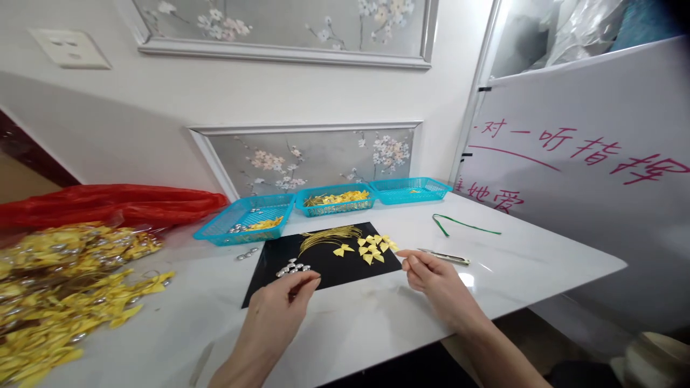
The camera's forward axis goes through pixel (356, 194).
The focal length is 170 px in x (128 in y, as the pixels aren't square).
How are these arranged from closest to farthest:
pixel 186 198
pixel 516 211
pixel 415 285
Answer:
pixel 415 285 → pixel 186 198 → pixel 516 211

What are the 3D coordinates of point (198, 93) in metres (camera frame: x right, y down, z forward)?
(-0.428, -0.361, 0.463)

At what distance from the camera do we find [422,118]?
0.66 metres

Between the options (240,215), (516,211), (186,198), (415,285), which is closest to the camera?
(415,285)

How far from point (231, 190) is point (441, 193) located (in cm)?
80.6

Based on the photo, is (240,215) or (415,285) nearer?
(415,285)

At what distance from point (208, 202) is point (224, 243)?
8.19 inches

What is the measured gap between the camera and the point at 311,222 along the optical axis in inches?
21.11

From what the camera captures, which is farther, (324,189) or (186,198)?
(324,189)

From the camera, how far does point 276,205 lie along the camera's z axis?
26.45 inches

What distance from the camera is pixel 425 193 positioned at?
71.2 cm

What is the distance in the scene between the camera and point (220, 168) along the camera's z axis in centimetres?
57.5

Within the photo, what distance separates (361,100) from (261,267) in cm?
69.9

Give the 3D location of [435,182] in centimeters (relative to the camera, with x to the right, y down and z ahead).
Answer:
(32.6, -6.7, 72.0)

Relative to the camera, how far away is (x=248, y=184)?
63.6 cm

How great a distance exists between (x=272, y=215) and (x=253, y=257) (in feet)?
0.74

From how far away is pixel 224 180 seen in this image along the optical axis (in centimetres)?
59.7

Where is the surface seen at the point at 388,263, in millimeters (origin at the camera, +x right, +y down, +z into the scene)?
(66, 193, 363)

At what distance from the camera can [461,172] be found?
83.0 centimetres

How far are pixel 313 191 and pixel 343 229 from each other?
0.998ft

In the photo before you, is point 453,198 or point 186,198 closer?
point 186,198

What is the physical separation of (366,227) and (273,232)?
24.7 centimetres

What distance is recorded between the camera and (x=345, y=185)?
738mm
